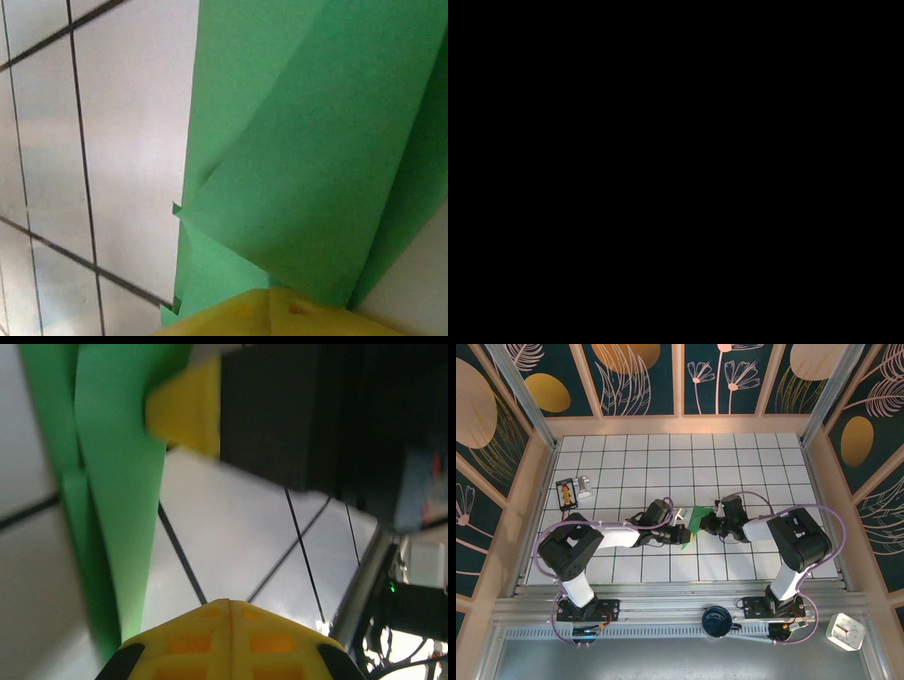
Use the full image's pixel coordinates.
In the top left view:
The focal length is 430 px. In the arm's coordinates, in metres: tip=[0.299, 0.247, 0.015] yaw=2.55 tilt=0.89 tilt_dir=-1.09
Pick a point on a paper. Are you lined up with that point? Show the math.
Paper: at (347, 107)
Where the gripper would land if lowered straight down: (286, 305)
Gap right in the image ≈ 0.021 m
Gap up in the image ≈ 0.043 m
Image right, in the arm's axes = (cos(yaw), sin(yaw)) = (cos(2.55), sin(2.55)) = (-0.830, 0.558)
Image up, in the arm's axes = (-sin(yaw), cos(yaw)) = (-0.558, -0.830)
Move = gap right · image right + gap up · image up = 0.021 · (-0.830, 0.558) + 0.043 · (-0.558, -0.830) = (-0.041, -0.024) m
Target = tip + move = (0.299, 0.247) + (-0.041, -0.024) = (0.258, 0.223) m
Distance to move = √((-0.041)² + (-0.024)²) = 0.048 m
Lined up (within 0.02 m)? 0.048 ≥ 0.02, so no
